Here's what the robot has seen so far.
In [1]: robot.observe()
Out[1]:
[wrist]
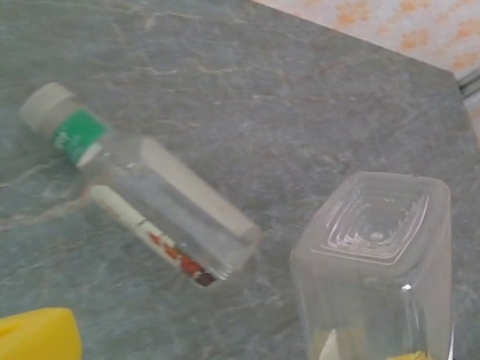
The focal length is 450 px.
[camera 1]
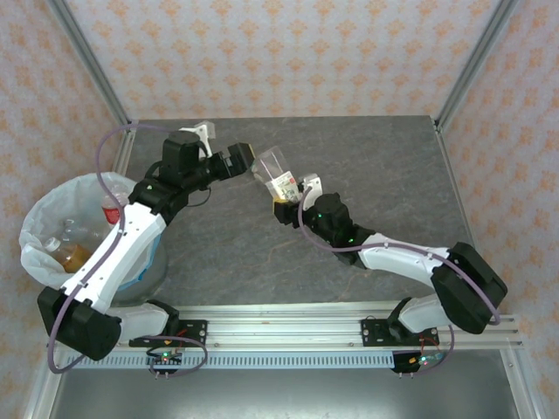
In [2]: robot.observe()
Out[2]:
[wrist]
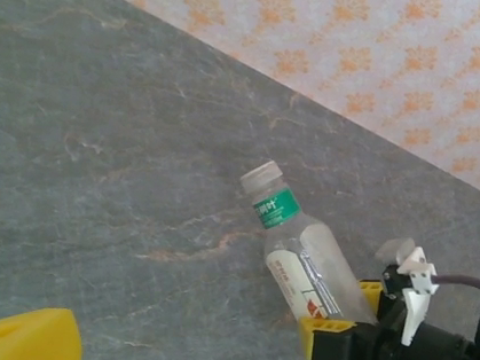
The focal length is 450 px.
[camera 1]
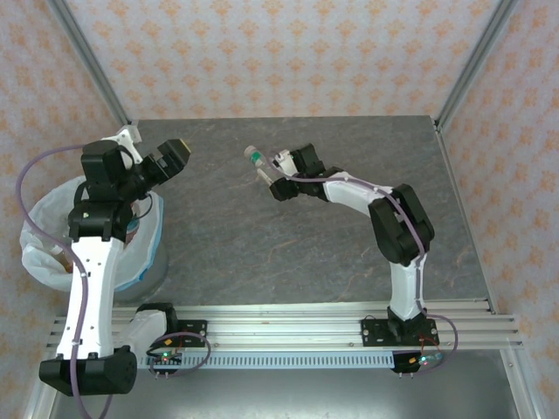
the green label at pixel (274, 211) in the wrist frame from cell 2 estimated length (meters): 0.039
